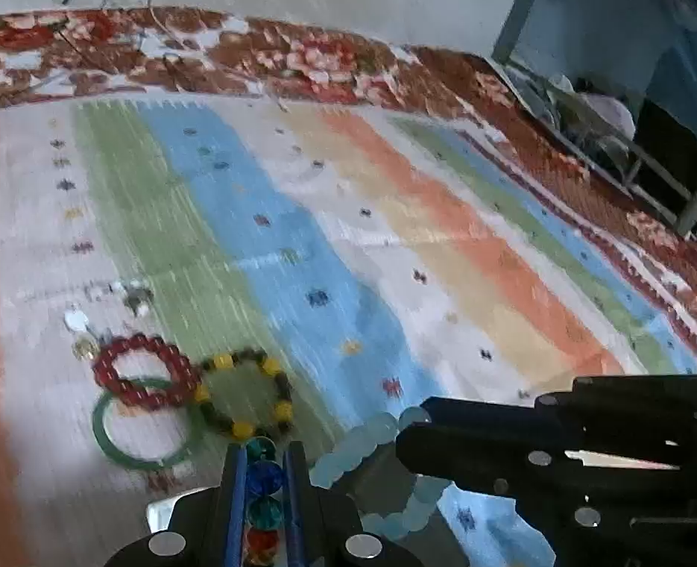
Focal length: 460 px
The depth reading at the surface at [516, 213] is 79.6 cm.
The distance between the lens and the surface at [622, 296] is 71.9 cm.
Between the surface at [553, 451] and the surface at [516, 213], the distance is 74.2 cm.
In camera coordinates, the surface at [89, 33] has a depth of 76.7 cm.
